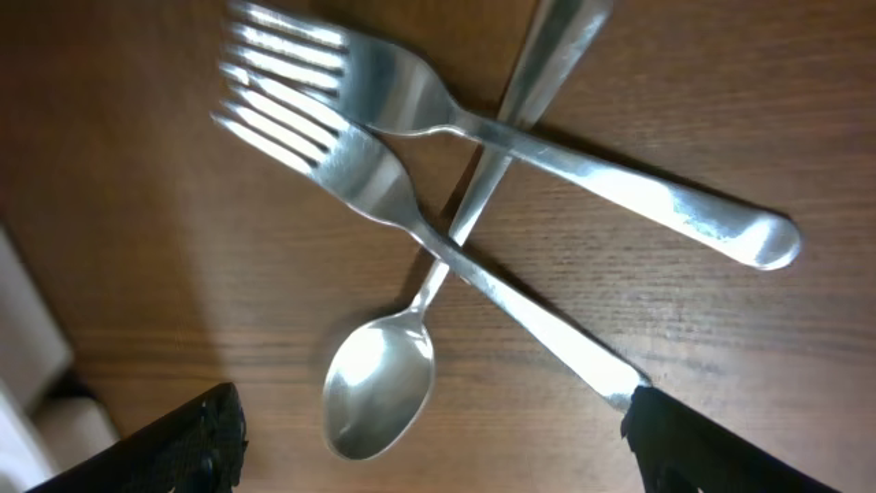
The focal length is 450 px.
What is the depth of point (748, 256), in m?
0.15
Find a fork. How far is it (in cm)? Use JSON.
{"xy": [366, 77], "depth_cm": 14.2}
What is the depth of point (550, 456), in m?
0.20
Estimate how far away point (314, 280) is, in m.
0.17
